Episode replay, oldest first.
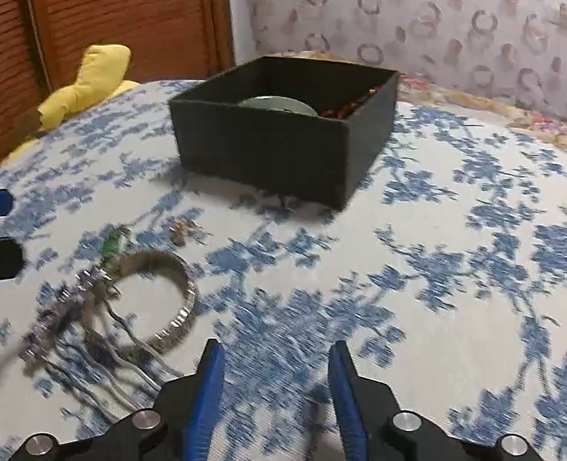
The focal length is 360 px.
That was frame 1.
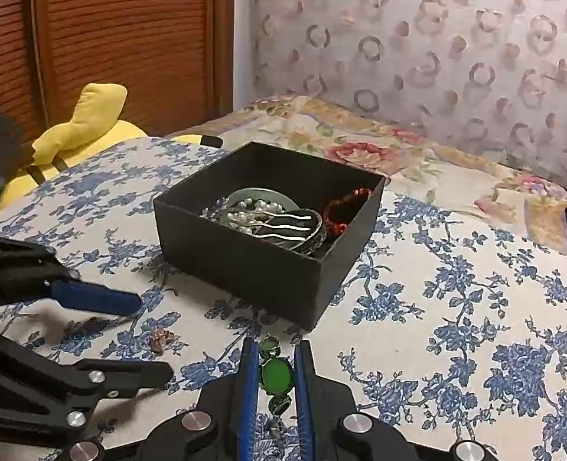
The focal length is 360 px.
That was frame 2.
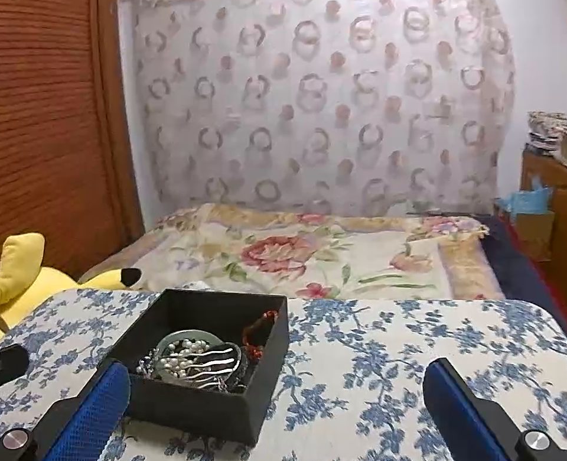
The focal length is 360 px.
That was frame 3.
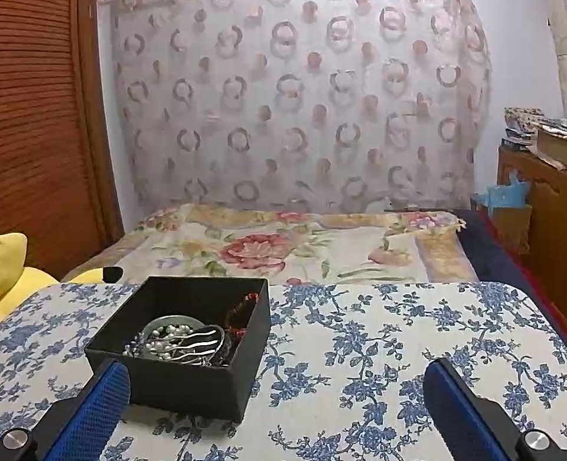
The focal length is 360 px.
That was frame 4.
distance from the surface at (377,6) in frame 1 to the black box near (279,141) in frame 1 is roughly 201.6 cm
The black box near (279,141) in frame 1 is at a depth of 20.6 cm.
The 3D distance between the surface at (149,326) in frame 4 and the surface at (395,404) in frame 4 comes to 23.7 cm.
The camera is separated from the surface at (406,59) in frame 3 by 182.6 cm.
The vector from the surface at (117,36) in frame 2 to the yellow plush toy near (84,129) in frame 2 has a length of 45.9 cm.
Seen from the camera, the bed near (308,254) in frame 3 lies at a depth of 121.9 cm.
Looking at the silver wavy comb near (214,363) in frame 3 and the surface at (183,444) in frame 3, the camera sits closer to the surface at (183,444) in frame 3.
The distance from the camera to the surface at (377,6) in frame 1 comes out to 172.2 cm.
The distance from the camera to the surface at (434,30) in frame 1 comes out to 166.2 cm.
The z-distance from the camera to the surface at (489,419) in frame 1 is 11.3 cm.
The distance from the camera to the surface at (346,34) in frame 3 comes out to 184.8 cm.
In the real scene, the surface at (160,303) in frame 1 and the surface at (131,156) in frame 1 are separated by 17.7 cm, point to point.
